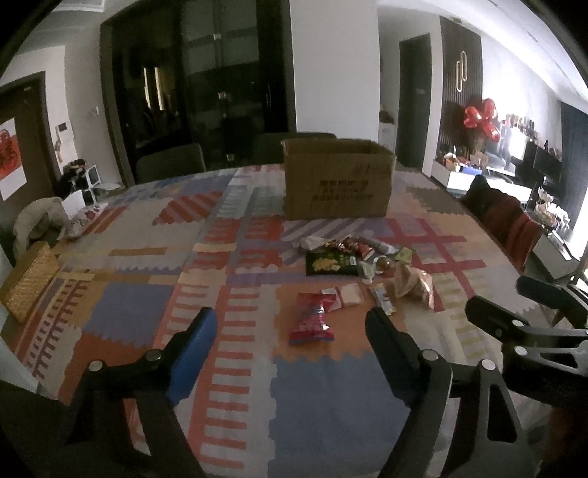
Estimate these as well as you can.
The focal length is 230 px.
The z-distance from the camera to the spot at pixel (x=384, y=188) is 0.451 m.
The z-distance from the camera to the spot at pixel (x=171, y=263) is 0.410 m.
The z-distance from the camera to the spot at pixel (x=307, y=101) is 1.283 m.
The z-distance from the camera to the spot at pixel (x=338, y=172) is 0.428 m.
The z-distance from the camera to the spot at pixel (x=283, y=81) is 1.240 m.
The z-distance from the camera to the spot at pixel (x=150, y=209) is 0.618 m.
